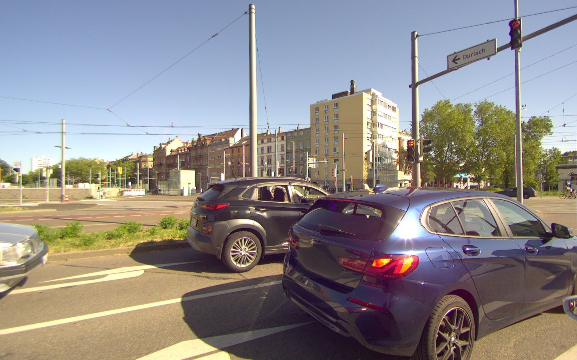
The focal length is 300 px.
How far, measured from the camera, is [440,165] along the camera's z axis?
2678 inches

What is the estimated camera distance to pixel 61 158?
1038 inches

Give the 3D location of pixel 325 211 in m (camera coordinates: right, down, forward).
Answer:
(0.37, 0.30, 3.14)

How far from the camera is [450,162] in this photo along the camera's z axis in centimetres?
7455

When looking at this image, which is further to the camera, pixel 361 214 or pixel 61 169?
pixel 61 169

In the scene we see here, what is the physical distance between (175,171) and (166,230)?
44.9m

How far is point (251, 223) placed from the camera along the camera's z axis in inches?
195

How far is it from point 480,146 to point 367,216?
242 feet

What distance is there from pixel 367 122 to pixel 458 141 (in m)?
20.1

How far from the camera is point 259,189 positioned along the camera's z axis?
262 inches

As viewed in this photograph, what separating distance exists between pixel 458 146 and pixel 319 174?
3193cm

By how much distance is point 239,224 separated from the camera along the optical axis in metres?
4.89

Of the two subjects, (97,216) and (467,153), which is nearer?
(97,216)

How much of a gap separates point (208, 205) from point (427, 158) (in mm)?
74787

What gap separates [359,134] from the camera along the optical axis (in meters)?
69.2

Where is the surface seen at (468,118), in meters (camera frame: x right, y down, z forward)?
(38.60, -13.41, 64.33)

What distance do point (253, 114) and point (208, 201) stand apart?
215 inches

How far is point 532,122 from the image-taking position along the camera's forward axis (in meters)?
67.0

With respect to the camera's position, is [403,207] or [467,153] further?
[467,153]

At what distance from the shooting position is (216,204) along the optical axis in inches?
190

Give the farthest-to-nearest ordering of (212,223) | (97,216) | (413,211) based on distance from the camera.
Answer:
(97,216), (212,223), (413,211)

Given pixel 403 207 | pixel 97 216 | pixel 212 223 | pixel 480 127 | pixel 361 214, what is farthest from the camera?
pixel 480 127

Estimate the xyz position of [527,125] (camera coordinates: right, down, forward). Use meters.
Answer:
(54.53, -12.60, 68.18)
